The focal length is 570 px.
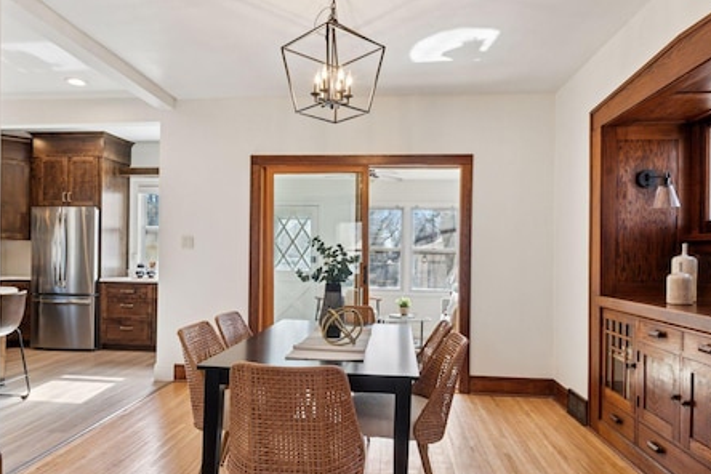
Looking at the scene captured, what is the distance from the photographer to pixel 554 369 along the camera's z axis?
16.1ft

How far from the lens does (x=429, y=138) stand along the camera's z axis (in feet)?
16.8

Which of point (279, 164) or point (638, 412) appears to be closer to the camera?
point (638, 412)

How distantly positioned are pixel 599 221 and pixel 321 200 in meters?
2.48

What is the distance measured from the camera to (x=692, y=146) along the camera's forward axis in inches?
153

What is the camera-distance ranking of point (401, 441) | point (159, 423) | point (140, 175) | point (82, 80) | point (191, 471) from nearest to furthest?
point (401, 441), point (191, 471), point (159, 423), point (82, 80), point (140, 175)

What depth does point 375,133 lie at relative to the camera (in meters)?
5.17

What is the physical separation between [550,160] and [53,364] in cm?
532

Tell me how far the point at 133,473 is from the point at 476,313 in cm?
310

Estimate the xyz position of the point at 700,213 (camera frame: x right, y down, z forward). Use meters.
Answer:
(2.30, -0.15, 3.82)

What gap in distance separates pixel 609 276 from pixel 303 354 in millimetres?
2452

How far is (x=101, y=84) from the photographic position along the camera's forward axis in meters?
5.16

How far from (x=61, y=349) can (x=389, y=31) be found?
5.41 metres

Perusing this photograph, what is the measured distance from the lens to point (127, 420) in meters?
3.97

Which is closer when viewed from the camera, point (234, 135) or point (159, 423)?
point (159, 423)

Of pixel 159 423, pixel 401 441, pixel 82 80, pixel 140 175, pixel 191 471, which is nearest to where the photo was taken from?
pixel 401 441

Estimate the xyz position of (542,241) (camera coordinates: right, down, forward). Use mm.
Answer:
(1639, 41, 5018)

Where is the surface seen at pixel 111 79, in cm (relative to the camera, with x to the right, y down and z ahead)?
(-187, -120, 440)

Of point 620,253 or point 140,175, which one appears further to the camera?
point 140,175

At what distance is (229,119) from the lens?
529 centimetres

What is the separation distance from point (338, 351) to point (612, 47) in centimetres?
276

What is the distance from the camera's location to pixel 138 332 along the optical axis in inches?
263

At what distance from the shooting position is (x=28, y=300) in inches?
263
